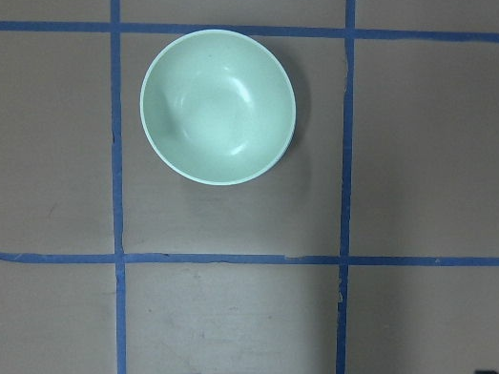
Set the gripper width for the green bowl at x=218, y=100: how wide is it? about 14.0 centimeters
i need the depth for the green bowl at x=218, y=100 about 45.2 centimeters
